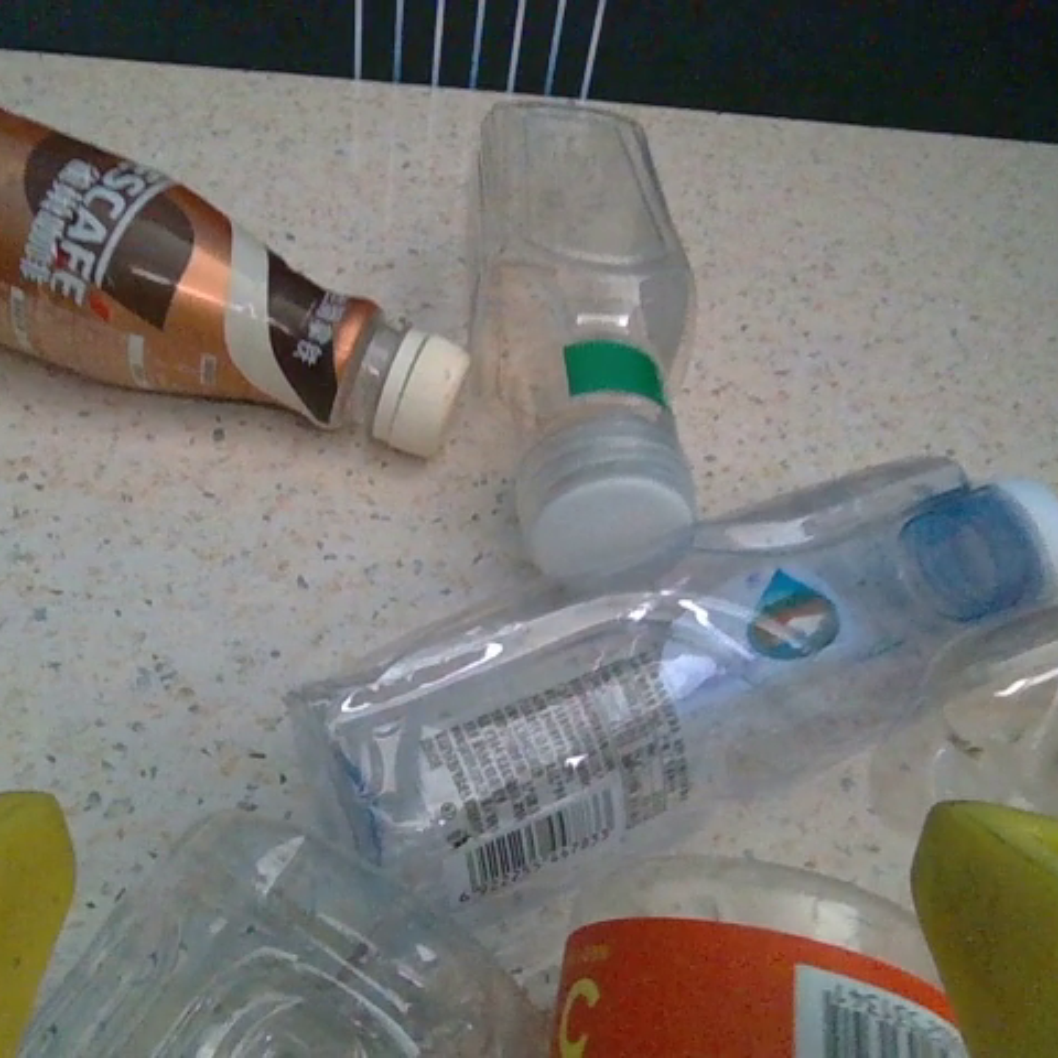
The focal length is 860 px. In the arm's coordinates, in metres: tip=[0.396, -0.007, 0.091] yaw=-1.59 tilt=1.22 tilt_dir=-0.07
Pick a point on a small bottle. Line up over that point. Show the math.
Small bottle: pixel (16, 230)
Spot straight below the gripper: (429, 1025)
Gap right in the picture: about -0.113 m
Gap up in the picture: about 0.155 m
Picture right, in the arm's axes = (cos(yaw), sin(yaw)) = (cos(-1.59), sin(-1.59)) = (-0.019, -1.000)
Picture up, in the arm's axes = (-sin(yaw), cos(yaw)) = (1.000, -0.019)
Move = gap right * picture right + gap up * picture up = -0.113 * (-0.019, -1.000) + 0.155 * (1.000, -0.019) = (0.157, 0.110) m
Goal = tip + move = (0.396, -0.007) + (0.157, 0.110) = (0.553, 0.103) m
Length of the move = sqrt(0.157^2 + 0.110^2) = 0.192 m
Already lined up (within 0.02 m)? 0.192 >= 0.02, so no
